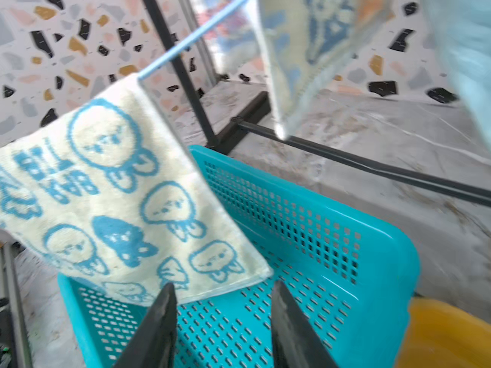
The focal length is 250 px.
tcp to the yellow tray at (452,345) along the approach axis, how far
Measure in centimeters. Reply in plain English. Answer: The forward offset of the yellow tray at (452,345) from the gripper's fingertips along the tool axis is 6.7 cm.
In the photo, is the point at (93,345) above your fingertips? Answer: No.
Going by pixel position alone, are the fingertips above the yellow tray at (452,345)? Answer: Yes.
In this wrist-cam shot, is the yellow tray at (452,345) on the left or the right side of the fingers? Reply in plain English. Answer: The yellow tray at (452,345) is positioned to the gripper's right.
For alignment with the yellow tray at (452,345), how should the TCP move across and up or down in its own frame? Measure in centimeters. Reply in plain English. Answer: In the gripper frame, pointing the fingers straight at the yellow tray at (452,345) calls for a shift of 20.1 cm right and 15.6 cm down.
